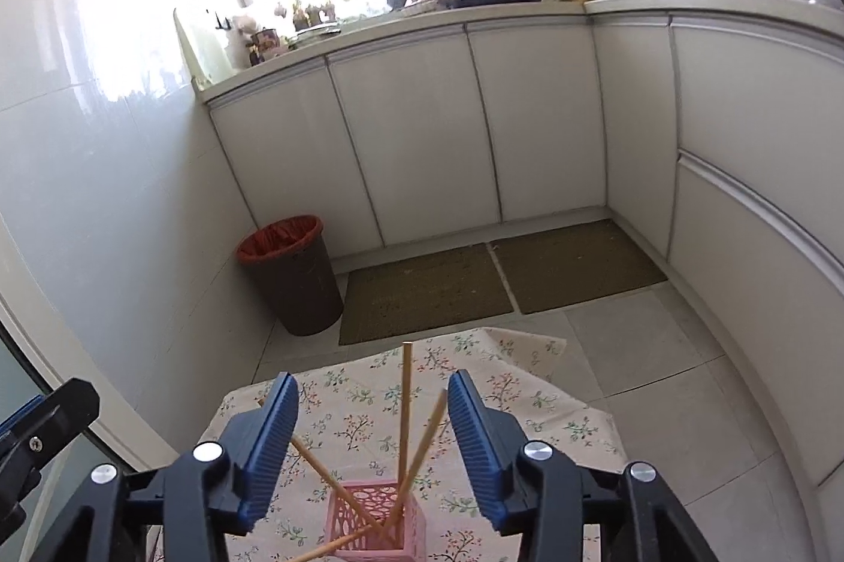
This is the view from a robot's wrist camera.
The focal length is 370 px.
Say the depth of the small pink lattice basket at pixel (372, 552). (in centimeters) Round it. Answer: 25 cm.
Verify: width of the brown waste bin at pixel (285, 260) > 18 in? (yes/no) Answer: No.
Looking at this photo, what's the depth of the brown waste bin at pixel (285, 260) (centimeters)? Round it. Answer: 95 cm.
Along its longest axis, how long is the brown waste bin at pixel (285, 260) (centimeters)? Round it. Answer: 37 cm.
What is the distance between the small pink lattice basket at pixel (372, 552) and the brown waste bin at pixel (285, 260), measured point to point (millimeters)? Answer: 795 mm.
